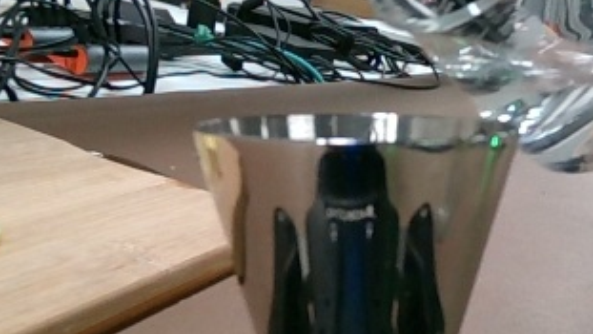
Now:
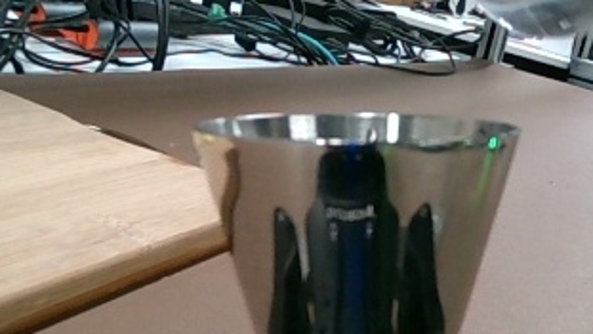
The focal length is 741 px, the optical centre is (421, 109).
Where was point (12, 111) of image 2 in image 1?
[15, 140]
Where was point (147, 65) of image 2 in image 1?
[138, 89]
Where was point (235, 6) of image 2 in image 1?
[219, 26]
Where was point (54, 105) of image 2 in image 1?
[54, 133]
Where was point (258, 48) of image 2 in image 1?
[245, 68]
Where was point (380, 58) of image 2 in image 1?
[365, 73]
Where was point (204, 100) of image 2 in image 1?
[199, 122]
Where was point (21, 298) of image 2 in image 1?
[50, 326]
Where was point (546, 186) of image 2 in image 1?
[539, 196]
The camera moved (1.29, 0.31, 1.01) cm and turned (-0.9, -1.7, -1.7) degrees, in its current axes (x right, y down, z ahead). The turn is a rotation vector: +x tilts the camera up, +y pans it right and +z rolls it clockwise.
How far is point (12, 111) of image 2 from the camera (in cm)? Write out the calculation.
Same point in image 1: (15, 140)
Lens distortion: small
With the camera's turn undone = (15, 140) rotated by (0.9, 1.7, 1.7) degrees = (43, 116)
Disparity in x = 43 - 12 = 31 px
Pixels from centre = 43 - 421 = -378 px
Depth = (focal length * move right - pixels from centre * move ahead) / disparity = (741 * 1.29 - (-378) * 1.01) / 31 = (955.89 - (-381.78)) / 31 = 1337.67 / 31 = 43.2 cm
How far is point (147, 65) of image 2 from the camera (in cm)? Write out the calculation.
Same point in image 1: (138, 89)
Lens distortion: small
With the camera's turn undone = (138, 89) rotated by (0.9, 1.7, 1.7) degrees = (164, 70)
Disparity in x = 164 - 147 = 17 px
Pixels from centre = 164 - 421 = -257 px
Depth = (focal length * move right - pixels from centre * move ahead) / disparity = (741 * 1.29 - (-257) * 1.01) / 17 = (955.89 - (-259.57)) / 17 = 1215.46 / 17 = 71.5 cm
